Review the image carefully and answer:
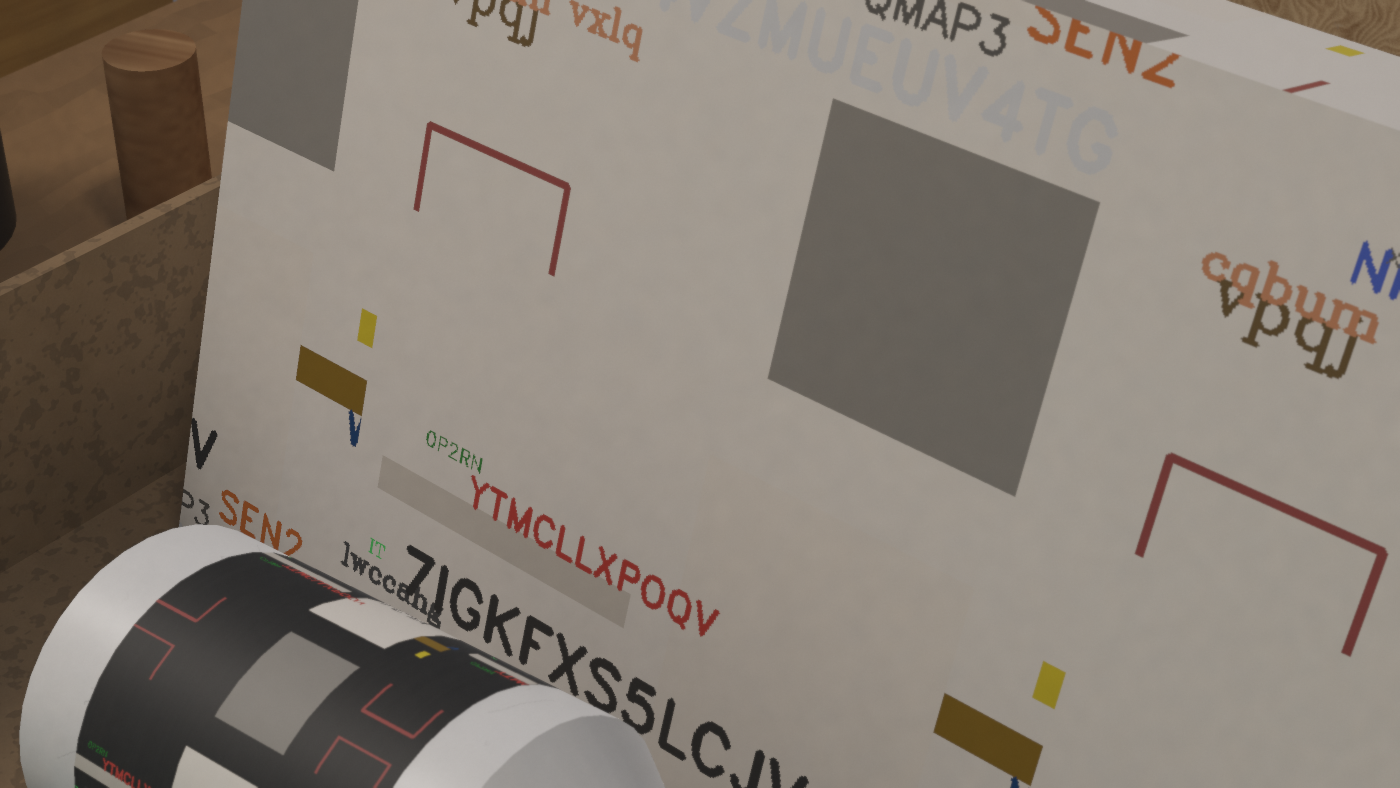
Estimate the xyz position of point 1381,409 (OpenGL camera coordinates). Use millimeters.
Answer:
(102, -2, -324)

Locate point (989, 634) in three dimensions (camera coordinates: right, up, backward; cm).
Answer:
(5.0, -4.2, -37.3)

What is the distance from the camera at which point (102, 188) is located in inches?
26.17

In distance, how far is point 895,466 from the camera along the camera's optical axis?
1.240ft

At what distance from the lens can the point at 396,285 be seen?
44.2 centimetres

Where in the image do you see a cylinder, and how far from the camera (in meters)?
[156, 116], 0.606 meters

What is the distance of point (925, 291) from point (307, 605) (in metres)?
0.117

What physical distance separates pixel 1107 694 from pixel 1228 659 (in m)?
0.023

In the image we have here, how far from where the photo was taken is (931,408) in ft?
1.217

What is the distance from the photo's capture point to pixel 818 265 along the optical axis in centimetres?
37.9

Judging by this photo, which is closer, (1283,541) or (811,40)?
(1283,541)

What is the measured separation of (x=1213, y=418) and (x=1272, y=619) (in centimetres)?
3.3

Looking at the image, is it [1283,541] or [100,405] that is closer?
[1283,541]

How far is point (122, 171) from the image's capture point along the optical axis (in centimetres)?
62.2

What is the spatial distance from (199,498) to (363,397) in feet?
0.207

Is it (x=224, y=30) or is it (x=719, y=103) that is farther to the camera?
(x=224, y=30)

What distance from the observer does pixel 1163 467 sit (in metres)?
0.347

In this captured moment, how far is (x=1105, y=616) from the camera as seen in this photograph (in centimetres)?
35.9
